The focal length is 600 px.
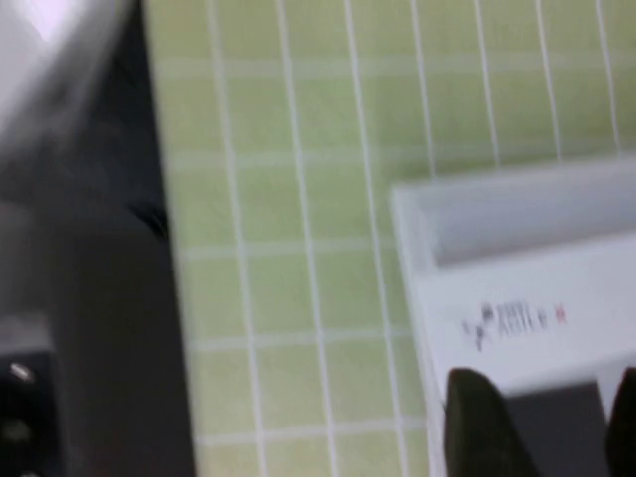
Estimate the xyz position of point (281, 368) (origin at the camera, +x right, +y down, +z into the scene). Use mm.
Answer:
(-16, 71, 347)

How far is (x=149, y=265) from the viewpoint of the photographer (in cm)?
36.4

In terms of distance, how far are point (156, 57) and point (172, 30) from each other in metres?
0.02

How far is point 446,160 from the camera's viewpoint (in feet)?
1.20

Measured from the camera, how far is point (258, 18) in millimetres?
350

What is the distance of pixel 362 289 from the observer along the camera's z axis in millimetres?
356

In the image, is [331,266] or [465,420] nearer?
[465,420]

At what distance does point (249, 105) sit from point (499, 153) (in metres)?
0.15

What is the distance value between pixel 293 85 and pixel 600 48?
7.96 inches

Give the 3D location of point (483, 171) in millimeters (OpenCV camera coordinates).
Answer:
(106, -45, 367)

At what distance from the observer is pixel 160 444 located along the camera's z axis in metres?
0.35

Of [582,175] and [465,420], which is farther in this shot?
[582,175]

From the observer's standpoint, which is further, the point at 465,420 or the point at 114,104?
the point at 114,104

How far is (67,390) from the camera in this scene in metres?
0.35

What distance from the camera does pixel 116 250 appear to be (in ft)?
1.20

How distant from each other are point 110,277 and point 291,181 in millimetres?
123

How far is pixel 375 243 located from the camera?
35.8 cm

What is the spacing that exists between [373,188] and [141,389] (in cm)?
18.2

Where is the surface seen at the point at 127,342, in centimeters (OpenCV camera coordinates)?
(-10.8, 5.8, 35.9)

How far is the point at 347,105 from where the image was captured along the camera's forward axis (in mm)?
359

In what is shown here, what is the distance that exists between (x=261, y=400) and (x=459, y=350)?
12.0 cm
